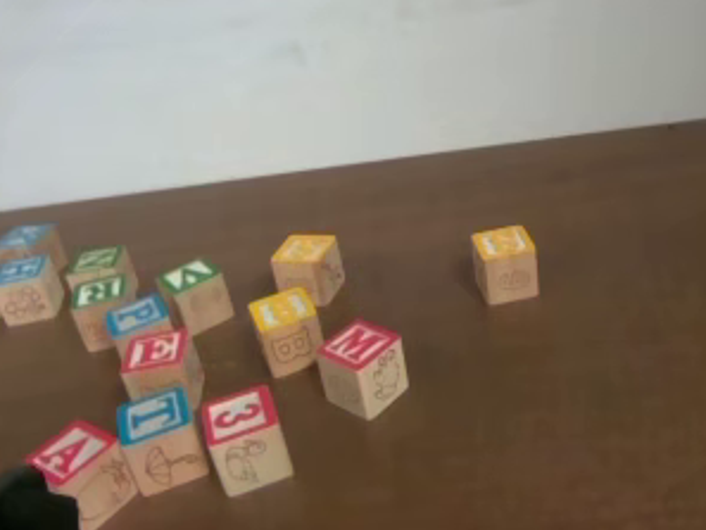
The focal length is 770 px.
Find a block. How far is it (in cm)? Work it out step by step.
Position in the image: (241, 426)
Edges: (231, 398), (260, 486)
Size in pixels = sqrt((260 - 231)^2 + (486 - 398)^2) = 93 px
Actual size ≈ 4.0 cm
Distance = focal length * actual size / size in pixels = 770 * 4.0 / 93 = 33.1 cm
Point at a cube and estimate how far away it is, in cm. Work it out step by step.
Position in the image: (162, 448)
Edges: (146, 400), (175, 483)
Size in pixels = sqrt((175 - 146)^2 + (483 - 400)^2) = 88 px
Actual size ≈ 3.9 cm
Distance = focal length * actual size / size in pixels = 770 * 3.9 / 88 = 34.1 cm
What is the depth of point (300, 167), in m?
0.635
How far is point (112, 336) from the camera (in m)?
0.399
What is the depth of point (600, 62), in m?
0.604
